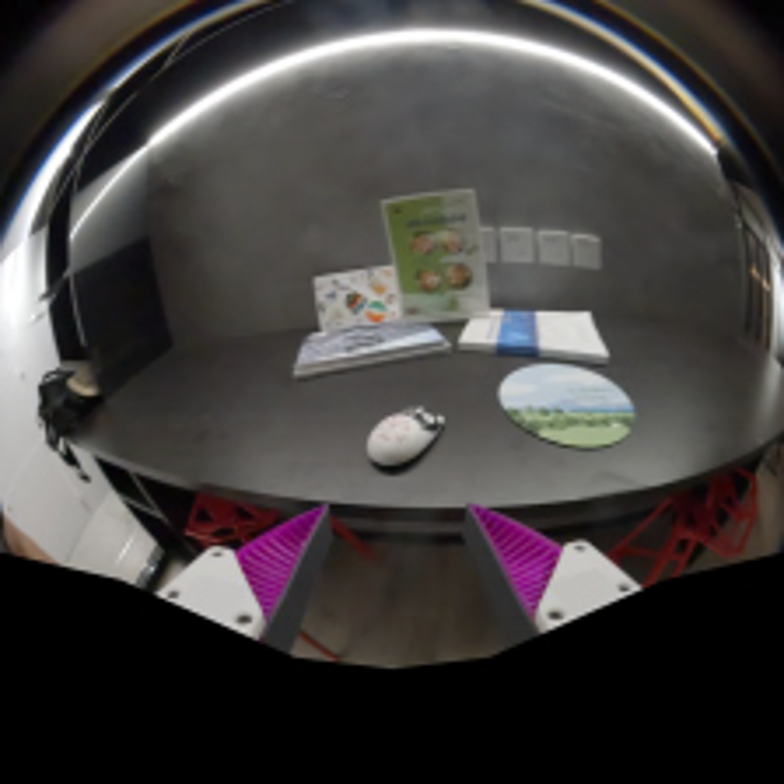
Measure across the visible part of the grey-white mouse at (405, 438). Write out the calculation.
True size ≈ 6.1 cm
Edges: (384, 417), (421, 454)
Size in the image = √((421 - 384)² + (454 - 417)²) = 52 px
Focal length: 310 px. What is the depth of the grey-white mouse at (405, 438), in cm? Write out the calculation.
Depth = focal length × true size / size in the image = 310 × 6.1 / 52 = 36.4 cm
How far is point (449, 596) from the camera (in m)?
1.08
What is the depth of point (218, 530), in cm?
61.2
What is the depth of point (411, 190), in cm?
64.5
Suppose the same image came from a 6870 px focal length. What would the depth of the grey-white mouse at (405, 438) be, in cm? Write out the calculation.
Depth = focal length × true size / size in the image = 6870 × 6.1 / 52 = 805.9 cm
